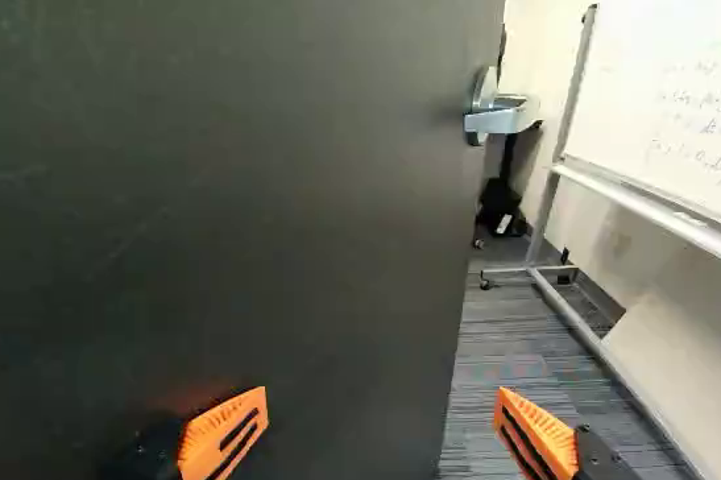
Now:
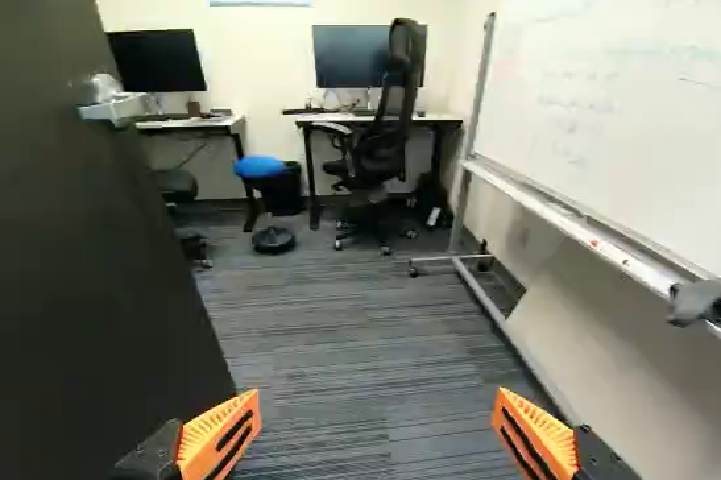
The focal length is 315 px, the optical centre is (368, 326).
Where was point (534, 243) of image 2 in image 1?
[635, 254]
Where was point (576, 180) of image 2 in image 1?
[715, 186]
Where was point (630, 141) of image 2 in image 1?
out of view
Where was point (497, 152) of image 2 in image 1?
[598, 154]
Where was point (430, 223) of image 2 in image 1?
[499, 231]
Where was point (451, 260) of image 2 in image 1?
[527, 272]
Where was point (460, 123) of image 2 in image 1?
[540, 123]
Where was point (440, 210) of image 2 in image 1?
[512, 217]
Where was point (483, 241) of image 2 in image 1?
[564, 251]
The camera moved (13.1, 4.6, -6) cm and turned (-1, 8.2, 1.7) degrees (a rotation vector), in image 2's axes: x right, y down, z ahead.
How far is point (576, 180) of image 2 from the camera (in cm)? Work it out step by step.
In image 1: (715, 186)
Lens distortion: too large to triangulate
Depth by eye ~ 96.7 cm
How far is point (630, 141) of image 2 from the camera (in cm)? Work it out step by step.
In image 1: out of view, so can't triangulate
Depth by eye ~ 77.6 cm
